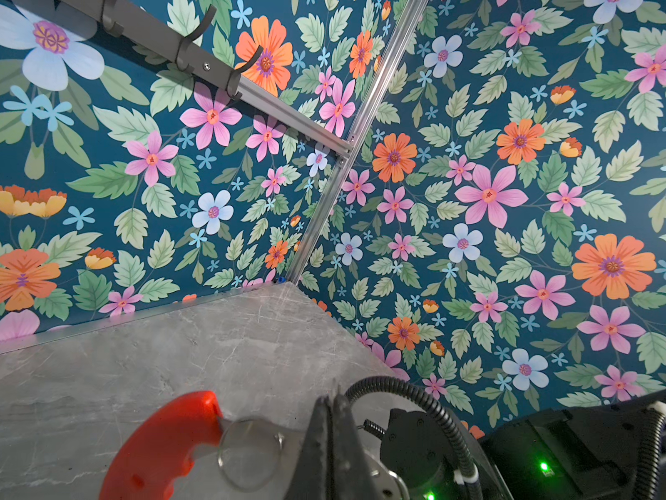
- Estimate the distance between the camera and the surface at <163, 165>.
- 429 mm
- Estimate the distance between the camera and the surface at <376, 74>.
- 728 mm
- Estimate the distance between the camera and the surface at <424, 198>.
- 717 mm
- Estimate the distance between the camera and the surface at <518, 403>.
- 641 mm
